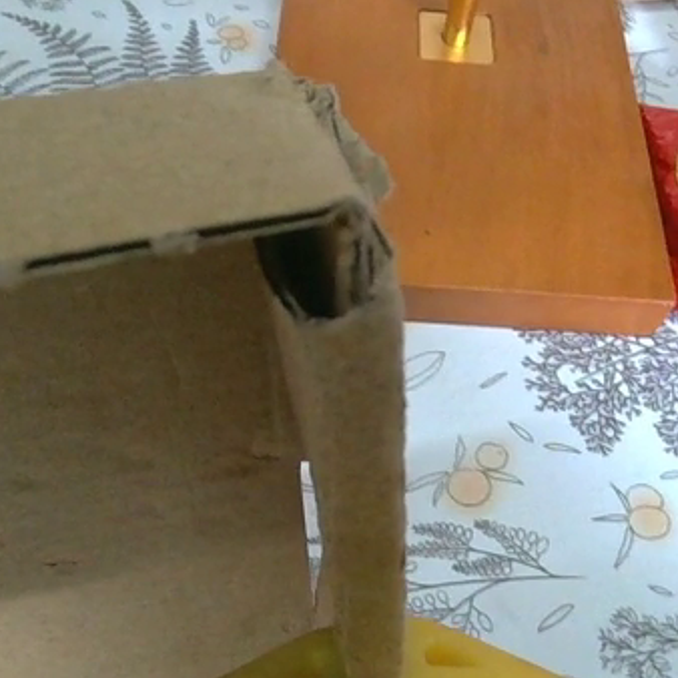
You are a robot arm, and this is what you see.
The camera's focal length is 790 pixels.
> Alignment check: must the flat orange-brown wooden board near [468, 111] move left or right in the picture to be in line with the fixed gripper?
Left
> Along the gripper's pointing axis, does a displacement of 3.1 inches leave the fingertips short of the plane level with the flat orange-brown wooden board near [468, 111]?
Yes
